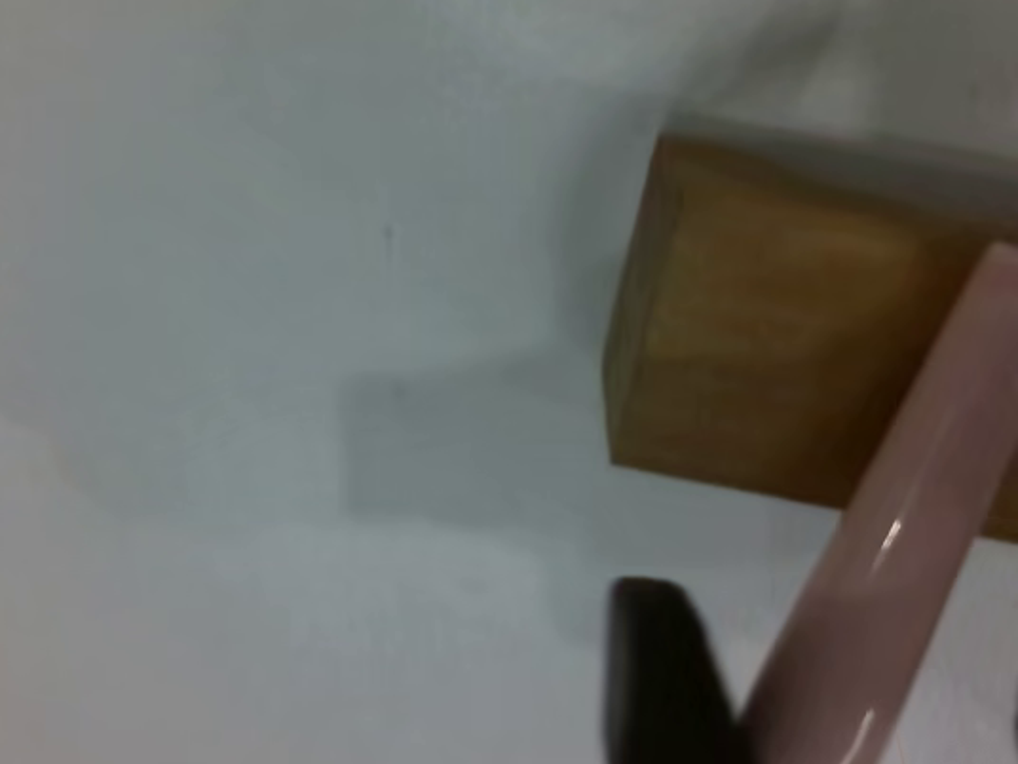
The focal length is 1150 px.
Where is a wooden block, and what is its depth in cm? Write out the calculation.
Pixel: (792, 344)
Opposite edges: (734, 488), (824, 187)
Size in the image = sqrt((824 - 734)^2 + (488 - 187)^2) = 314 px
Real size ≈ 3.3 cm
Distance from the camera = focal length * real size / size in the image = 1150 * 3.3 / 314 = 12.1 cm
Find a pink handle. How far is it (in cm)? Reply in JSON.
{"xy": [895, 580], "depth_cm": 11.1}
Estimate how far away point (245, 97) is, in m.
0.14
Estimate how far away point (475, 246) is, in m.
0.14
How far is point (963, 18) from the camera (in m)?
0.13
